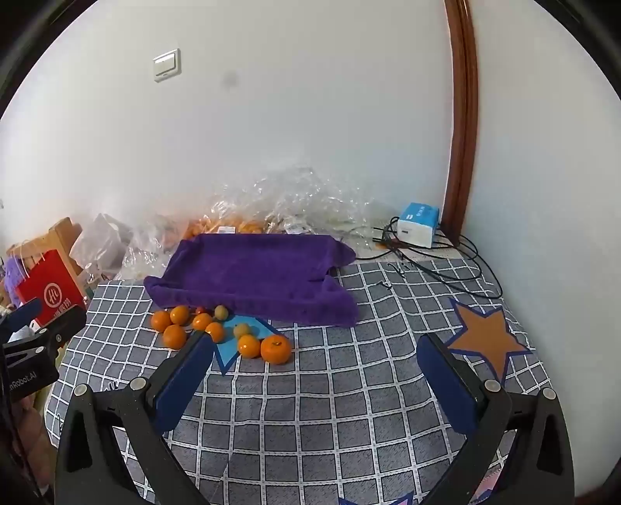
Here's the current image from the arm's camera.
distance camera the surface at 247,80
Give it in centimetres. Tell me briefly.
45 cm or so.
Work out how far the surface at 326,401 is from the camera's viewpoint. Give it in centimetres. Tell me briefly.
About 26 cm.
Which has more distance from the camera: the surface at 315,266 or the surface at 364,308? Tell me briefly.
The surface at 315,266 lies farther out.
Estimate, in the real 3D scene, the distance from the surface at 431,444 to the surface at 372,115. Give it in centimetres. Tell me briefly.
approx 67 cm
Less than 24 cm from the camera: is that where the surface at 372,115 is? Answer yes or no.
no
